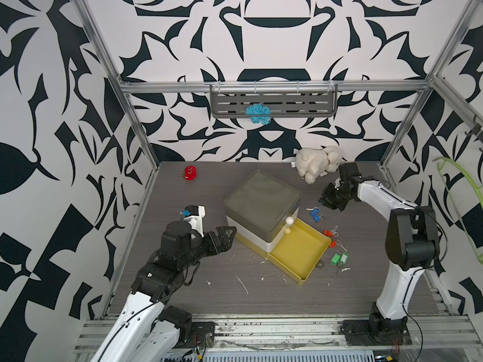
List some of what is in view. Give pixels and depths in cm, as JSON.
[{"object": "keys with blue tag", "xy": [314, 211], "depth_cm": 104.9}, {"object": "keys with green tag", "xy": [336, 257], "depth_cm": 91.4}]
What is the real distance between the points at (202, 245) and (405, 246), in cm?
48.1
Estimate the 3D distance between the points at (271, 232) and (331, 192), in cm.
29.6
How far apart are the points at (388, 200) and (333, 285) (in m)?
0.41
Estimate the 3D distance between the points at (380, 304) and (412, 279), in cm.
14.5
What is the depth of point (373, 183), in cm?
69.9
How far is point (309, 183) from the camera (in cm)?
112.9
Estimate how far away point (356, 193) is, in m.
0.73
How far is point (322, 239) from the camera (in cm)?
92.8
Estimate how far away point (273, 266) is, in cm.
89.3
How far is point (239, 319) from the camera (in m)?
0.78
